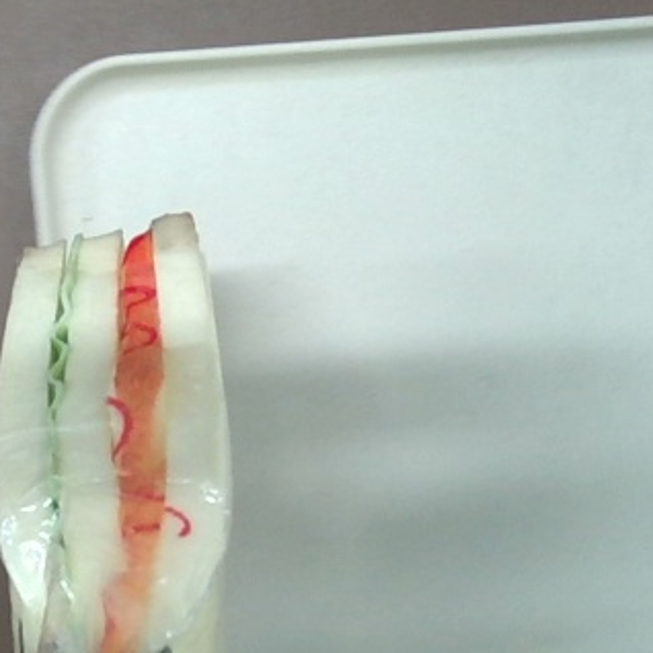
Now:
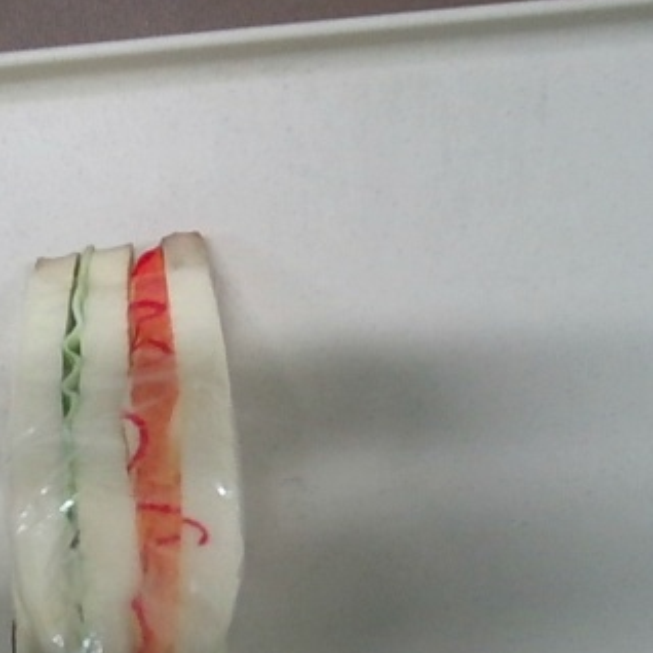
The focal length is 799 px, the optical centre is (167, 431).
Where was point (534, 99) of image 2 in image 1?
out of view
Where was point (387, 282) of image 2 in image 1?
[570, 224]
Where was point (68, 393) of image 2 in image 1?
moved
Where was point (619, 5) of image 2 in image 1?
out of view
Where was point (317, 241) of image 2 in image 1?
[519, 191]
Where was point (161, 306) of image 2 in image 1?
moved
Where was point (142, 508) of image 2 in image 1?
moved
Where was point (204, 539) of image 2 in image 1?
moved
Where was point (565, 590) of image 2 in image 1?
out of view
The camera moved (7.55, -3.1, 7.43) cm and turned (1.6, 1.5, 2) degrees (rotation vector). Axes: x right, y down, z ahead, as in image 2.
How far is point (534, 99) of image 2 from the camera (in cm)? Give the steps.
In image 1: out of view, so can't triangulate
Depth by eye ≈ 20.8 cm
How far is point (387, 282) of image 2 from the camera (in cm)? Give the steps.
In image 1: (570, 224)
Lens distortion: small
With the camera's turn undone = (570, 224) rotated by (-1.6, -1.5, -2) degrees = (535, 237)
Shift in x = 535 − 387 = 148 px
Pixels from centre = 535 − 167 = 368 px
Depth = (focal length × move right − pixels from centre × move ahead) ÷ shift = (799 × 7.55 − 368 × 7.43) ÷ 148 = (6032.45 − 2734.24) ÷ 148 = 3298.21 ÷ 148 = 22.3 cm
